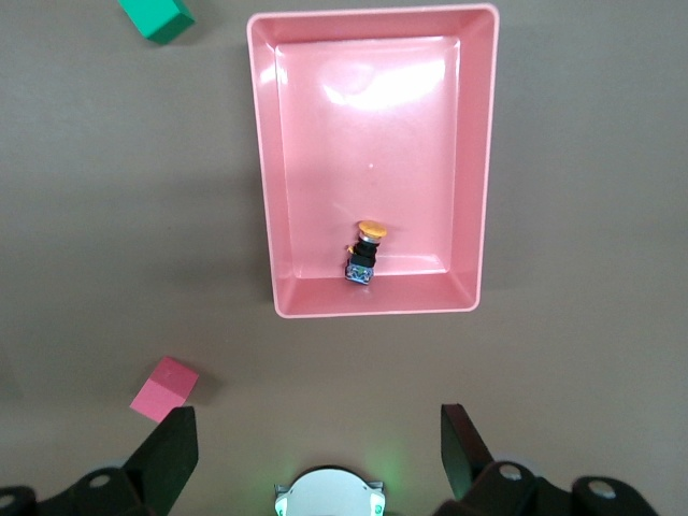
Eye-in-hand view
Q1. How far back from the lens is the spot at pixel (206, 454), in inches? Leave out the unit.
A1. 27.2

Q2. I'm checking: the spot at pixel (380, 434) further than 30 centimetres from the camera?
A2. yes

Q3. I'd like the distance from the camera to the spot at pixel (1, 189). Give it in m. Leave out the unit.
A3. 0.542

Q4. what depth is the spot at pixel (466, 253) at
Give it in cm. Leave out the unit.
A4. 51.7

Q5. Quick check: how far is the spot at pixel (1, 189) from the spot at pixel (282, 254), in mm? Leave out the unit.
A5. 383

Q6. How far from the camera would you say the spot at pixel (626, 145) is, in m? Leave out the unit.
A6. 0.524

